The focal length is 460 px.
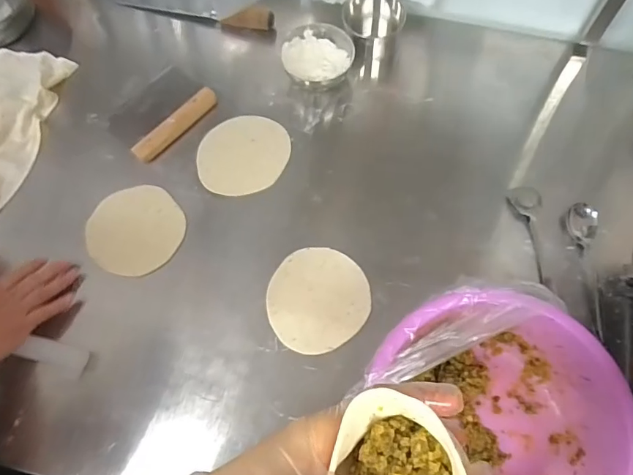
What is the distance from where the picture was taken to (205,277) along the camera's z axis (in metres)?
0.640

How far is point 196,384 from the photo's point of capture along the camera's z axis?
22.90 inches

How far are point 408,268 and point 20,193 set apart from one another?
1.845 feet

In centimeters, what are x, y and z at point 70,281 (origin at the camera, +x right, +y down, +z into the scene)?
(-32.5, 5.8, 63.6)

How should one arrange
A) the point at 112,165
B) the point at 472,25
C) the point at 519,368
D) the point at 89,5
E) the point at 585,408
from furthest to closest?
the point at 89,5
the point at 472,25
the point at 112,165
the point at 519,368
the point at 585,408

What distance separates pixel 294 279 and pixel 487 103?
54.6 cm

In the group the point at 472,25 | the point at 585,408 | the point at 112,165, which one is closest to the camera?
the point at 585,408

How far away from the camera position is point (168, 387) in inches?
22.90

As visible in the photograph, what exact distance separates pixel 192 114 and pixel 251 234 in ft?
0.715

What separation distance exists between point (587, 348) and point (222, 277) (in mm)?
447

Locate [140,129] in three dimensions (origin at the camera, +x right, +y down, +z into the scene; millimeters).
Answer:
(-266, -163, 722)

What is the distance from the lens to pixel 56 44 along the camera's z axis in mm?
867

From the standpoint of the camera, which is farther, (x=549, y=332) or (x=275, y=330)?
(x=275, y=330)

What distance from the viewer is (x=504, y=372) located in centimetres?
56.2

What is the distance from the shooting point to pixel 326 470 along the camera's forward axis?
0.226 metres

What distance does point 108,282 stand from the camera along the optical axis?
638 mm

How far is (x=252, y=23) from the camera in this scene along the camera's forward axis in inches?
30.11

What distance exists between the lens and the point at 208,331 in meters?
0.609

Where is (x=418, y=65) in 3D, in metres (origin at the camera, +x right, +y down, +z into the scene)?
(0.192, -0.323, 0.863)

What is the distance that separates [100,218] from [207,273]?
6.53 inches

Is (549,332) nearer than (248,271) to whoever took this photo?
Yes

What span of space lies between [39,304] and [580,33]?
2.891ft
